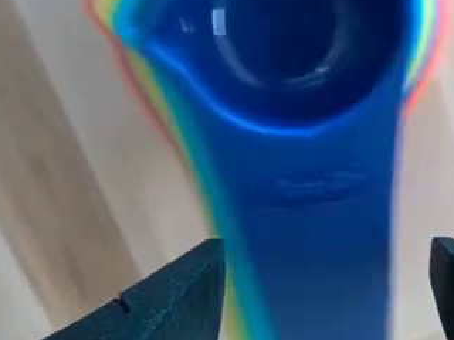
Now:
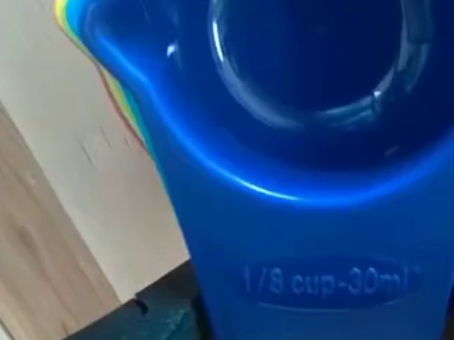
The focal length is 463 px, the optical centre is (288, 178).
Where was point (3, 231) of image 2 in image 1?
[21, 159]
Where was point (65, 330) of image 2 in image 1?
[66, 250]
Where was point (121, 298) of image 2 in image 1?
[118, 224]
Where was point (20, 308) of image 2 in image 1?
[28, 227]
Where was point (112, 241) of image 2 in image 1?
[117, 175]
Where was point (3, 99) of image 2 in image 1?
[37, 47]
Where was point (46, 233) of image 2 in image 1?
[59, 163]
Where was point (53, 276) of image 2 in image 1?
[60, 202]
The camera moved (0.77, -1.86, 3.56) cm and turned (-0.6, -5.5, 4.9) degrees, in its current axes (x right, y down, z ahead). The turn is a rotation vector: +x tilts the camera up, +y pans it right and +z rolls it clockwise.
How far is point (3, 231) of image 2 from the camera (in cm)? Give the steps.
Match in image 1: (21, 159)
Lens distortion: small
Without the rotation = (21, 159) rotated by (0.6, 5.5, -4.9) degrees = (76, 175)
Shift in x = 76 - 3 = 73 px
Pixels from centre = 76 - 288 = -212 px
Depth = (focal length * move right - pixels from centre * move ahead) / shift = (463 * 0.77 - (-212) * 3.56) / 73 = (356.51 - (-754.72)) / 73 = 1111.23 / 73 = 15.2 cm
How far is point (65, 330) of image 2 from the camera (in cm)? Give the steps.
Match in image 1: (66, 250)
Lens distortion: small
Without the rotation = (66, 250) rotated by (0.6, 5.5, -4.9) degrees = (125, 258)
Shift in y = 258 - 330 = -72 px
Pixels from centre = 258 - 178 = 80 px
Depth = (focal length * move down - pixels from centre * move ahead) / shift = (463 * (-1.86) - 80 * 3.56) / (-72) = (-861.18 - 284.8) / (-72) = -1145.98 / (-72) = 15.9 cm
